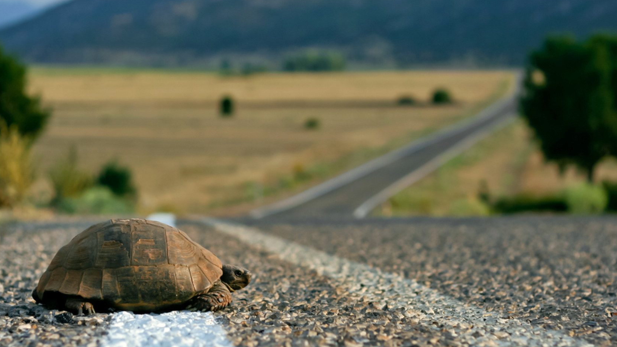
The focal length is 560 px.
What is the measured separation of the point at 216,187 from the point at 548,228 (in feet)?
75.0

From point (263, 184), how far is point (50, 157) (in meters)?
17.8

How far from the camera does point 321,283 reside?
6.84 m

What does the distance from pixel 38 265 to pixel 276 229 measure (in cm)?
721

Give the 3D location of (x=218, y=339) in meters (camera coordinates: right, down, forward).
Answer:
(-0.71, 1.31, 4.40)

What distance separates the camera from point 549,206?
2654 cm

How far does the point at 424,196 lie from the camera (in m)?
31.0

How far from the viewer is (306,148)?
160 feet

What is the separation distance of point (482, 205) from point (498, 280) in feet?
61.8

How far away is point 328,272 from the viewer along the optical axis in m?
7.67

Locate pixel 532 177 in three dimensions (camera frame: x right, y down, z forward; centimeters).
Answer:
(1524, 31, 3826)

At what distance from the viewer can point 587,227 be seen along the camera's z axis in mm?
13970

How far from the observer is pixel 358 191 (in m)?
32.9

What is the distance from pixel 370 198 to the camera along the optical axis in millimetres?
31171

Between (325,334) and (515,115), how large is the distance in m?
75.7

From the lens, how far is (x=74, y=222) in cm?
1406

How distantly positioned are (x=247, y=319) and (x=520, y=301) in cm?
298

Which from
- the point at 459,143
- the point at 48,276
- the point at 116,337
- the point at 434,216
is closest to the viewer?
the point at 116,337

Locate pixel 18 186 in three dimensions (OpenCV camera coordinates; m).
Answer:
(-9.04, 0.42, 17.30)

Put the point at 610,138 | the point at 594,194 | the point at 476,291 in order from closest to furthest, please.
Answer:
the point at 476,291
the point at 594,194
the point at 610,138

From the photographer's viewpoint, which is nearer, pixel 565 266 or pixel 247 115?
pixel 565 266

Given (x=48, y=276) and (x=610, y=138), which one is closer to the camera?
(x=48, y=276)

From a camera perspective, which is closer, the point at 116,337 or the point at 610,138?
the point at 116,337
